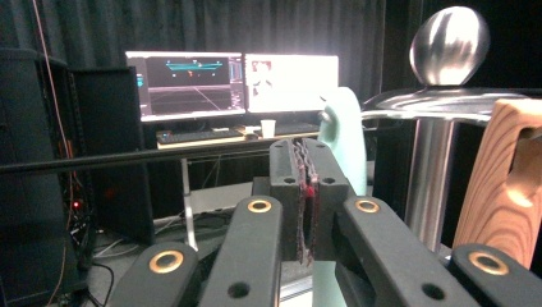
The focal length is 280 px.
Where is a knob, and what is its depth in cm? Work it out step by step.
Position in the image: (449, 44)
Edges: (425, 23), (473, 72)
Apparent size = sqrt((473 - 425)^2 + (72 - 23)^2) = 69 px
Real size ≈ 3.2 cm
Depth = focal length * real size / apparent size = 280 * 3.2 / 69 = 13.0 cm
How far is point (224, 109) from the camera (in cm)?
157.9
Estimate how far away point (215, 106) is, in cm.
155.6
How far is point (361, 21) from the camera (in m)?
2.255
